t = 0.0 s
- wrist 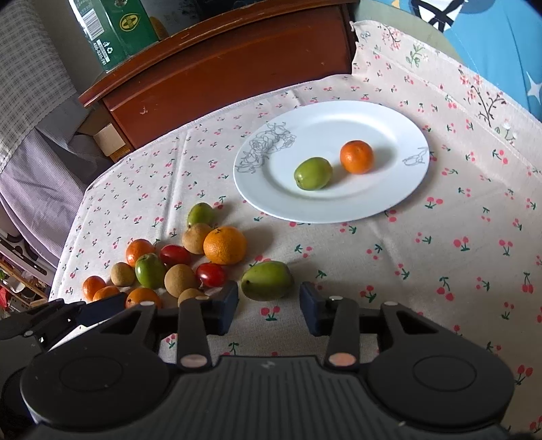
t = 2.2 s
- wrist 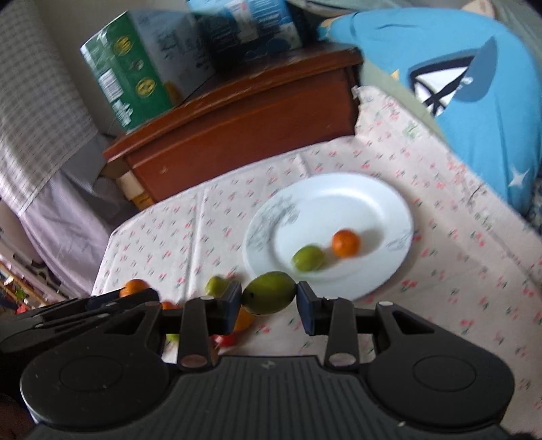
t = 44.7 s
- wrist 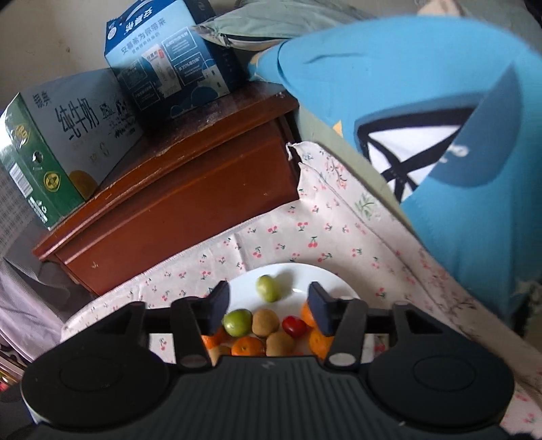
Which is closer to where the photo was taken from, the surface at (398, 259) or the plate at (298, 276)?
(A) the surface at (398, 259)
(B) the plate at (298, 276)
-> (A)
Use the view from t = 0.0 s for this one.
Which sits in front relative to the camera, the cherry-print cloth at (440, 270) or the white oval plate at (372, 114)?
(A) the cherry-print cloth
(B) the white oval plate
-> (A)
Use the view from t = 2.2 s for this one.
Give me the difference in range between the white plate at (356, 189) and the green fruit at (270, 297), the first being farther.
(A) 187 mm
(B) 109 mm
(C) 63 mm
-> (A)
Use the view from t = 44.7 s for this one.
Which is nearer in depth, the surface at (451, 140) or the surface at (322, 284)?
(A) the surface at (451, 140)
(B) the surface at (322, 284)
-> (A)
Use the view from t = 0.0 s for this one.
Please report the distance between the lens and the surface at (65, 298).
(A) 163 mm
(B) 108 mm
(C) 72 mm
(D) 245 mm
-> (D)
